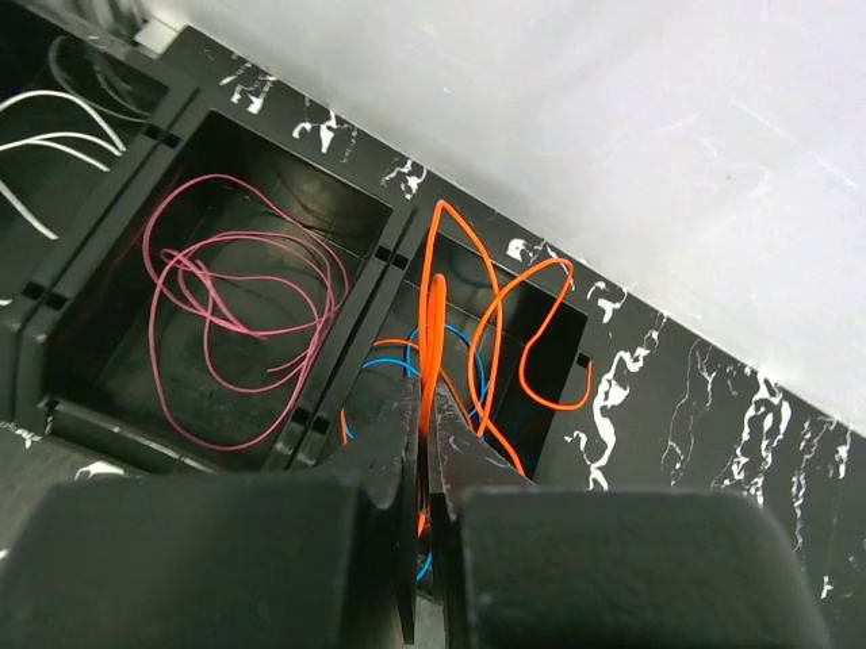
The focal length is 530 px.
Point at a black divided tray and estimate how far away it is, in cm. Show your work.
Position in the image: (85, 377)
Edge pixels: (119, 461), (298, 147)
Apparent size = sqrt((298 - 119)^2 + (461 - 147)^2) = 361 px
Real size ≈ 17.4 cm
Distance = focal length * real size / apparent size = 530 * 17.4 / 361 = 25.5 cm
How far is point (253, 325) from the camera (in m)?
0.31
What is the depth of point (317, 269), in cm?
32.6
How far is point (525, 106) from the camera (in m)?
0.28
